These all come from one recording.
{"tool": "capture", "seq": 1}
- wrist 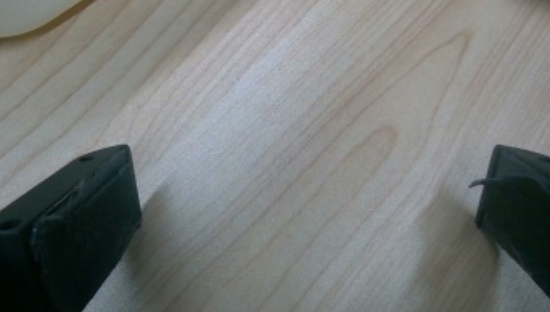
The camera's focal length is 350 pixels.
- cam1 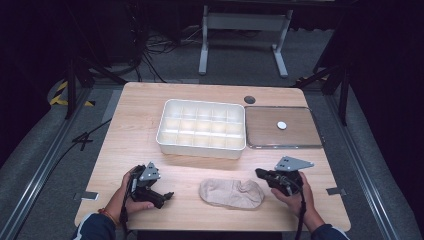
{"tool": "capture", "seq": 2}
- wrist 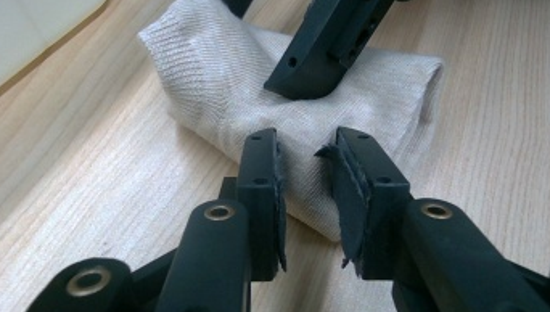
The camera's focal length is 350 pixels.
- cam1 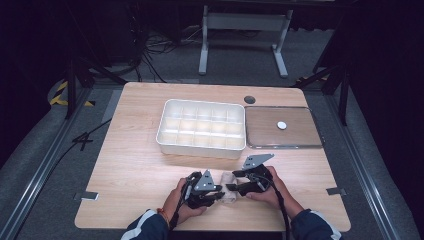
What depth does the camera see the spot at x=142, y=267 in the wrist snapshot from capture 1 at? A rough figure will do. Roughly 9 cm from the viewpoint.
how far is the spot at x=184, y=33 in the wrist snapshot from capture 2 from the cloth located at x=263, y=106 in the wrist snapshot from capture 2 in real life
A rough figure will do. approx 3 cm
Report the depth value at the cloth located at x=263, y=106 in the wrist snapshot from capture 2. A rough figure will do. Estimated at 10 cm.
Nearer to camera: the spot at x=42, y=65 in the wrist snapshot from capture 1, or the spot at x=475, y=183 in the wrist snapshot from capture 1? The spot at x=475, y=183 in the wrist snapshot from capture 1 is the nearer one.
